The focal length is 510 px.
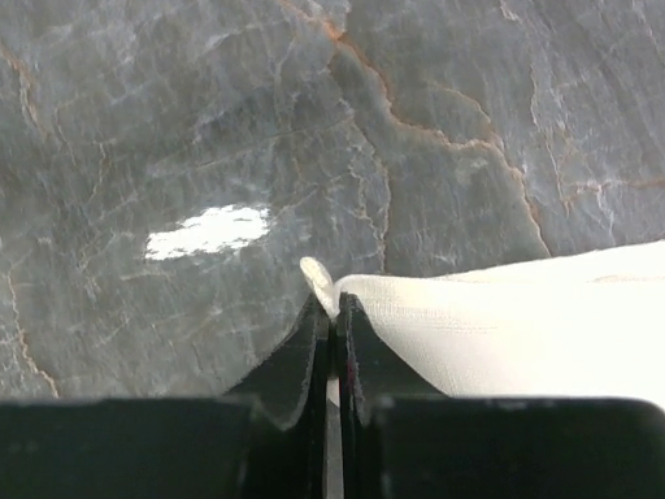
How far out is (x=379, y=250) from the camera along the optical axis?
0.162 metres

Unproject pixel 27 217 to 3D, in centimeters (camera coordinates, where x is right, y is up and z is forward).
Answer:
(-8.8, 0.9, 14.7)

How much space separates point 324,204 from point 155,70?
2.65 inches

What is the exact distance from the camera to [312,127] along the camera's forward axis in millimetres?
164

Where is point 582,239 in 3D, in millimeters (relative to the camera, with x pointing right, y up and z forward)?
(87, 3, 174)

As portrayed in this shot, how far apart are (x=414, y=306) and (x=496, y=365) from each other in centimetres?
3.5

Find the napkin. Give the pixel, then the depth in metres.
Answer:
[578,315], 0.169 metres

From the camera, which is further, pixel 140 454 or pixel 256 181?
pixel 256 181

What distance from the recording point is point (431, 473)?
1.24 inches

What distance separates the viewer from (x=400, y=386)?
0.084 m

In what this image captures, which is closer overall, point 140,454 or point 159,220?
point 140,454

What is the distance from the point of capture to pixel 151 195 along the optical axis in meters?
0.153

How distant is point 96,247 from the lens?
5.85 inches

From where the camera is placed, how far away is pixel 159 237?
0.152 m

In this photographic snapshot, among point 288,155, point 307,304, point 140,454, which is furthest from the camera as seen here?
point 288,155

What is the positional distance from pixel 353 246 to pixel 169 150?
0.210 feet

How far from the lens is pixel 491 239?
0.553 feet

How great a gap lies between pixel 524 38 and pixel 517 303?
9.6 centimetres
